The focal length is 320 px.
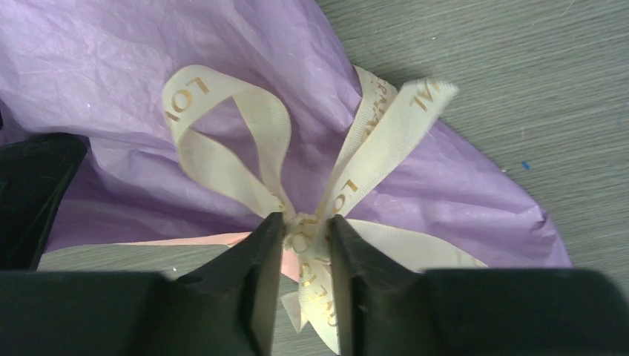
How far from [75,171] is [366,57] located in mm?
159

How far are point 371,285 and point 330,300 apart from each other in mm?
93

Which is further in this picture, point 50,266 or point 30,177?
point 50,266

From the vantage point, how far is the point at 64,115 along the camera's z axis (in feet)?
0.438

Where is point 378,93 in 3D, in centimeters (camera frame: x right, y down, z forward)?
(3.1, -4.0, 14.4)

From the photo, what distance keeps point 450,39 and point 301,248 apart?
135 millimetres

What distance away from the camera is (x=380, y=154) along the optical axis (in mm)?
144

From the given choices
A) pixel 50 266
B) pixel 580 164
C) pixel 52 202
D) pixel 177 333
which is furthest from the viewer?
pixel 50 266

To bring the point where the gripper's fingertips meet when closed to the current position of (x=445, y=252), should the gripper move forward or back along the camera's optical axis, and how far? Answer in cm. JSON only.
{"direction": "forward", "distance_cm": 2.8}

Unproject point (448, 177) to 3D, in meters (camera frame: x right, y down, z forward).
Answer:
(0.076, -0.002, 0.177)

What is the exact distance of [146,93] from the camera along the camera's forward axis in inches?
5.35

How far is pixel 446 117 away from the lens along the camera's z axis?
0.620 feet

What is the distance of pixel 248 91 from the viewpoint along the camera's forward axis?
0.463 ft

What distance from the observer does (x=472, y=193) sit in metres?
0.183

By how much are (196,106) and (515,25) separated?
167 mm

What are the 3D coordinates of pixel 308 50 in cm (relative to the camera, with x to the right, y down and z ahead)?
(-0.1, -5.4, 13.2)

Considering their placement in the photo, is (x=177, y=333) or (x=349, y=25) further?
(x=349, y=25)

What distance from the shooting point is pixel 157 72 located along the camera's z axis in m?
0.133

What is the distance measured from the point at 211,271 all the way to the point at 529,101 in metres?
0.196

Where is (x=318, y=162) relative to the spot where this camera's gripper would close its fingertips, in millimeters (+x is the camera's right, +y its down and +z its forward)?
(7, -28, 15)

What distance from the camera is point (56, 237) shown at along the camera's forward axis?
0.179m

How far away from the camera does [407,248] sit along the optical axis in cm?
17.0

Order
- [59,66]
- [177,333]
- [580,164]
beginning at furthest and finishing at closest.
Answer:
[580,164] → [59,66] → [177,333]

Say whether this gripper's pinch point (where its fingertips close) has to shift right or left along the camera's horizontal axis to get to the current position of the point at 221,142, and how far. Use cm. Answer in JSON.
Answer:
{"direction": "left", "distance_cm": 4.1}

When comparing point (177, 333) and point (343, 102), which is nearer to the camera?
point (177, 333)

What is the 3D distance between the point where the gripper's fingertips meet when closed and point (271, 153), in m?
0.036

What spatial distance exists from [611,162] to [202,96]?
9.71 inches
